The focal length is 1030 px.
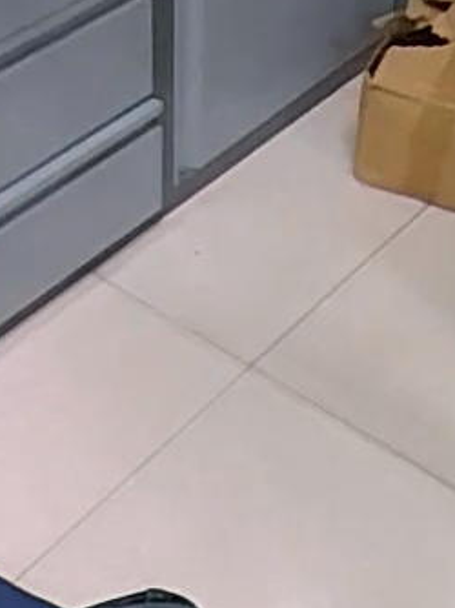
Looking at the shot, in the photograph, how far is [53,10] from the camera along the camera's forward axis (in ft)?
3.571

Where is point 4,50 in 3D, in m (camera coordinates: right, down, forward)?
(-0.225, -0.254, 1.066)

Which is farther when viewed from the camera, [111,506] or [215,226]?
[215,226]

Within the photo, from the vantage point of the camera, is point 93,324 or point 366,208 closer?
point 93,324

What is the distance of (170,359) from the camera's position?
126.1cm

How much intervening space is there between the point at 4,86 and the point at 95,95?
0.132 metres

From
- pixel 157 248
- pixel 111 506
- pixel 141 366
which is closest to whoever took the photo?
pixel 111 506

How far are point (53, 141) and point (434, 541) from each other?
602 mm

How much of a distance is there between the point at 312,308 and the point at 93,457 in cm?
35.0

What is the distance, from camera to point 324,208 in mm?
1469

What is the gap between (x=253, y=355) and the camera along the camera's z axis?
1261 mm

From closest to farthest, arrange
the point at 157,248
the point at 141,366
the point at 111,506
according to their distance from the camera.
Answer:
the point at 111,506
the point at 141,366
the point at 157,248

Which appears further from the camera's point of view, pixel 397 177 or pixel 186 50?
pixel 397 177

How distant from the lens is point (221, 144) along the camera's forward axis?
1492 mm

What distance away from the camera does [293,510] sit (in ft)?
3.651

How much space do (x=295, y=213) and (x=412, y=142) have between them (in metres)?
0.183

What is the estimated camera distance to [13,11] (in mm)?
1052

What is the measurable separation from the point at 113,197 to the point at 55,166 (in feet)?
0.416

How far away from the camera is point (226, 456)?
1166mm

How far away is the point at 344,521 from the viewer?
3.628 ft

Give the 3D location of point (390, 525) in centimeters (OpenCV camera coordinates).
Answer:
(17.6, 23.9, 109.9)

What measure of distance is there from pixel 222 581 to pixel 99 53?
23.50 inches

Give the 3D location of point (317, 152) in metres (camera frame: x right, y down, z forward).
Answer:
(0.130, -0.217, 1.526)
